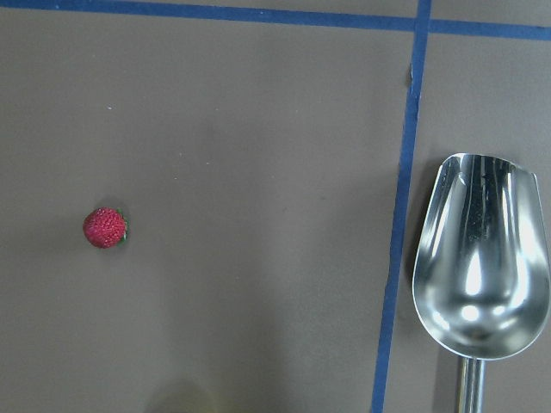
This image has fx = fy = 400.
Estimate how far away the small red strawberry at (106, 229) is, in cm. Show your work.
Real span ≈ 3.1 cm
Edge pixels: (96, 210), (114, 245)
Span in the image = √((114 − 96)² + (245 − 210)²) = 39 px
Depth = focal length × real span / span in the image = 400 × 3.1 / 39 = 31.8 cm
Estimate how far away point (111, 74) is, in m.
0.317
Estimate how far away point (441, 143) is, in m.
0.308
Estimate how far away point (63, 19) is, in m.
0.315
